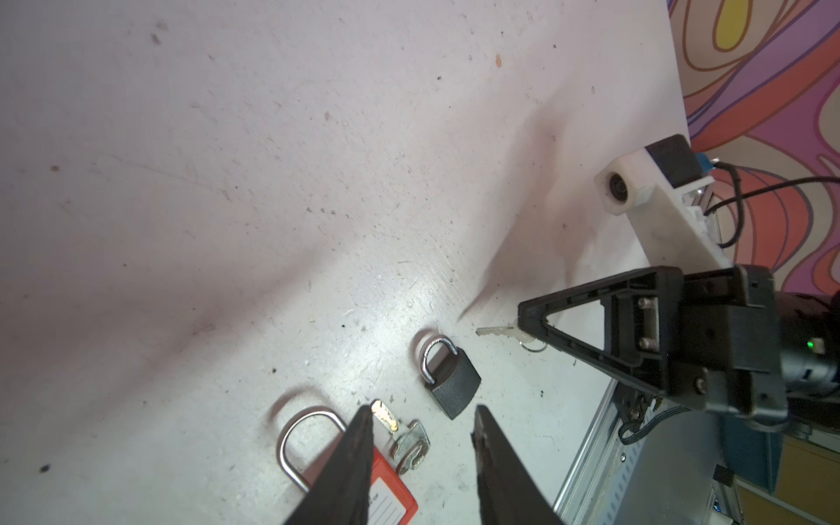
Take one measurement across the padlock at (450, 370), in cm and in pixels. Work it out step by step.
Physical size ≈ 3.1 cm
Edge pixels: (427, 389), (468, 358)
Apparent size = √((468 - 427)² + (389 - 358)²) = 51 px
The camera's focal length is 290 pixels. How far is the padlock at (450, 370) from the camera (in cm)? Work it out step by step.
Depth = focal length · physical size / apparent size = 290 · 3.1 / 51 = 17.6 cm
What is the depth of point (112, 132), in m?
0.103
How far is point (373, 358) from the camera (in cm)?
16.3
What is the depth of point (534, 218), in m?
0.235
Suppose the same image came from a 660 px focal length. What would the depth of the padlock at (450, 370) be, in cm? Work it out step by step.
Depth = focal length · physical size / apparent size = 660 · 3.1 / 51 = 40.1 cm
